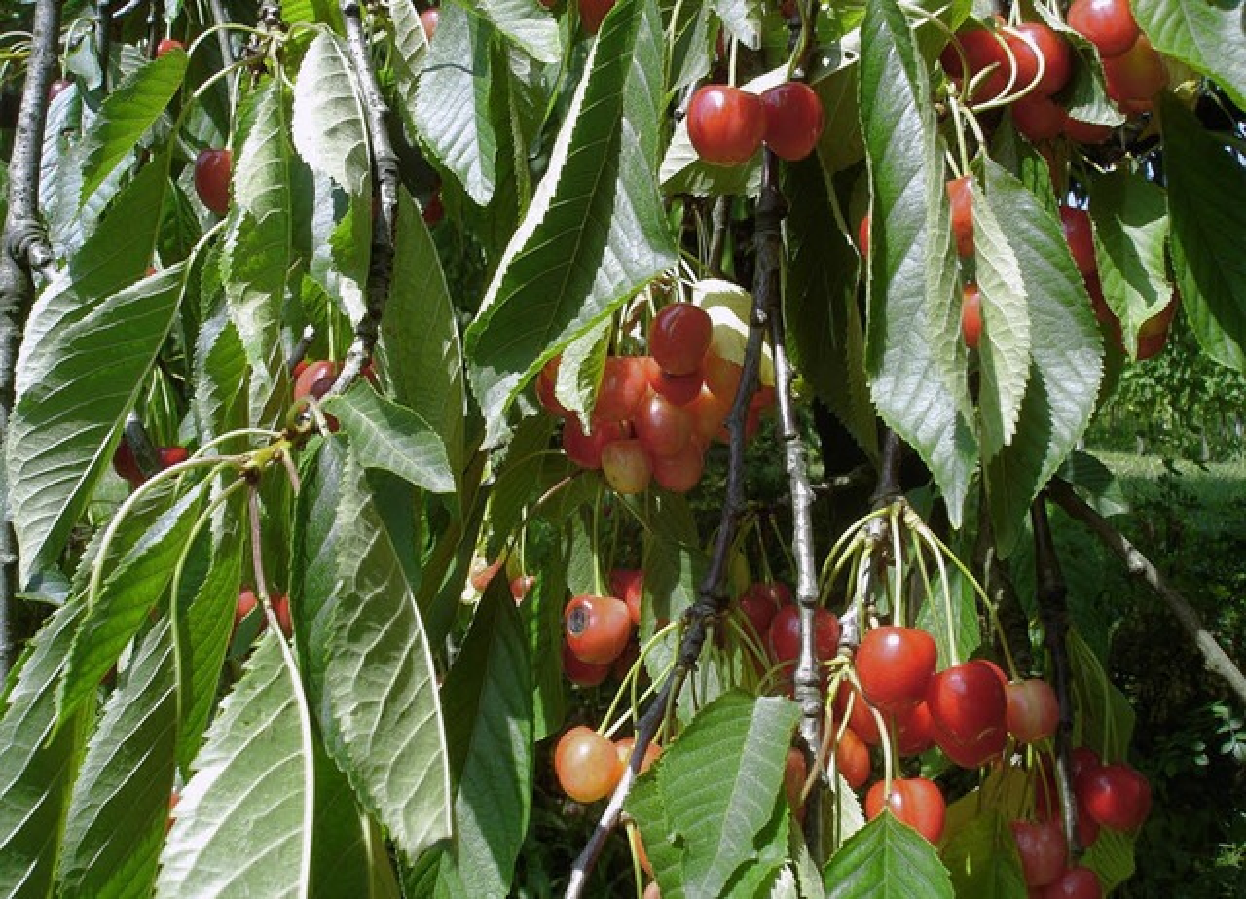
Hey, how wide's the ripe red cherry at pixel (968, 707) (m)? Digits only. 0.019
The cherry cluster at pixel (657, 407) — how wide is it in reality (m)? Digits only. 0.050
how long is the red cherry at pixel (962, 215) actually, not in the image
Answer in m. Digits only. 0.020
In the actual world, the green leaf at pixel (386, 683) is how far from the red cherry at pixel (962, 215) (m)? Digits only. 0.184
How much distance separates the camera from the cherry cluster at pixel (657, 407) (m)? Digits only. 0.533
